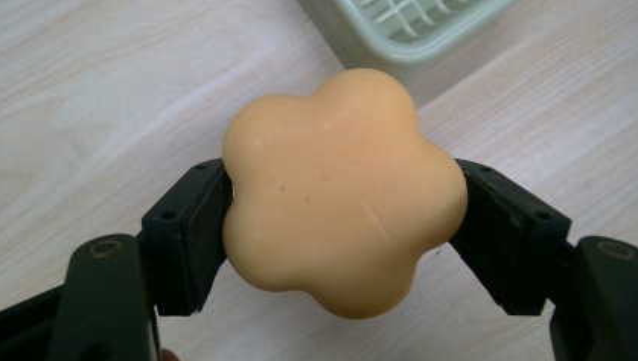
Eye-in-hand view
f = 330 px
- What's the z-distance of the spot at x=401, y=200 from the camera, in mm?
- 78 mm
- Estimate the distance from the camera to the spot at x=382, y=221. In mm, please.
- 78 mm
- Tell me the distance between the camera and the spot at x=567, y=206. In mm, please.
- 158 mm
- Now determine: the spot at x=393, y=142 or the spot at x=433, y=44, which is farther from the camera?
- the spot at x=433, y=44
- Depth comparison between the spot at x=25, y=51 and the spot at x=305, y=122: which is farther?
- the spot at x=25, y=51
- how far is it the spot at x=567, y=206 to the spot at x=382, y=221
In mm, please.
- 132 mm
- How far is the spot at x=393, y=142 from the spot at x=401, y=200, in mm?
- 14 mm
